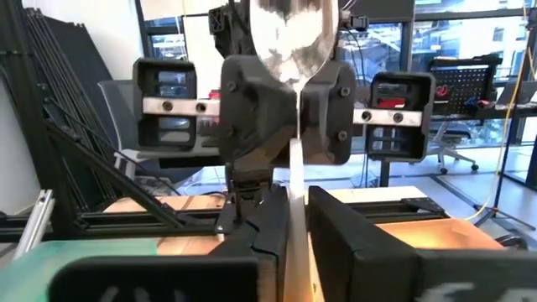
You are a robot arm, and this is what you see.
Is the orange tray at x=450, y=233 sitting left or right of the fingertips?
Right, as far as I can tell.

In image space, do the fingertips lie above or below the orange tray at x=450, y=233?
In the image, the fingertips are above the orange tray at x=450, y=233.

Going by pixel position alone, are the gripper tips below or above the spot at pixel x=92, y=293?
In the camera image, the gripper tips are above the spot at pixel x=92, y=293.

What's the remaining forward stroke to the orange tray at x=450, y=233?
Roughly 9.9 inches ahead of the tips.

